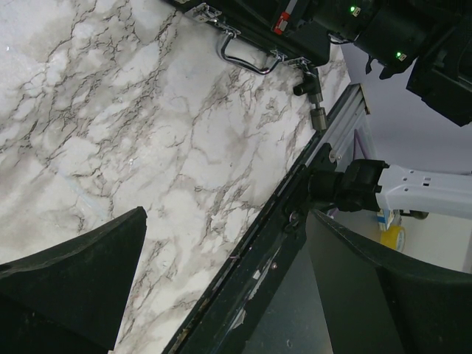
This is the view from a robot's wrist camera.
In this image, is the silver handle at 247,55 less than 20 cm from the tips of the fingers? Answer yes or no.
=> No
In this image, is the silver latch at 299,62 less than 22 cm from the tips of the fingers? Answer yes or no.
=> No
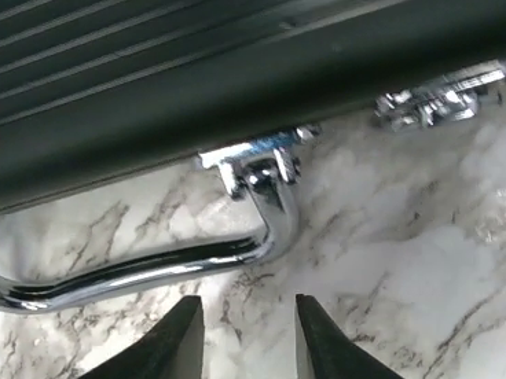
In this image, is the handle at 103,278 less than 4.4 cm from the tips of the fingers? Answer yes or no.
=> No
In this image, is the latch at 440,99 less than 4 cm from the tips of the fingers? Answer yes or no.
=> No
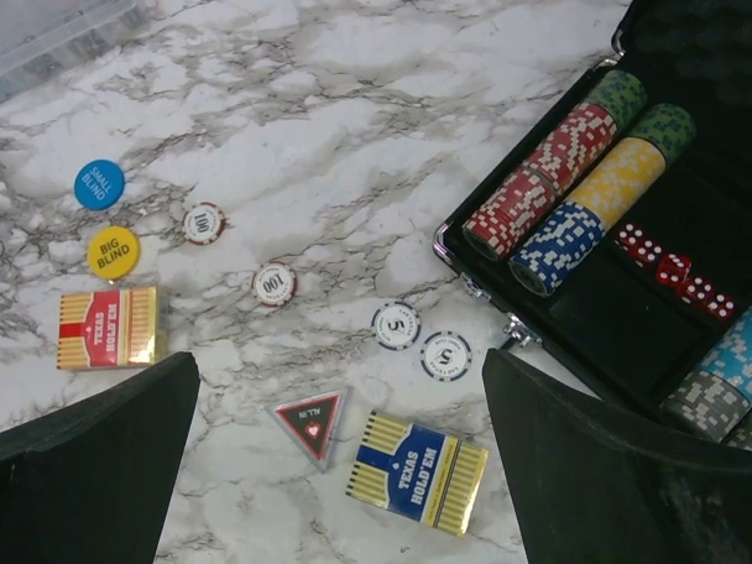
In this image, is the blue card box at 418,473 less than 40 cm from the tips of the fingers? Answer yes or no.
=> Yes
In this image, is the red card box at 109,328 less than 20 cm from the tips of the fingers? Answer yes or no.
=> No
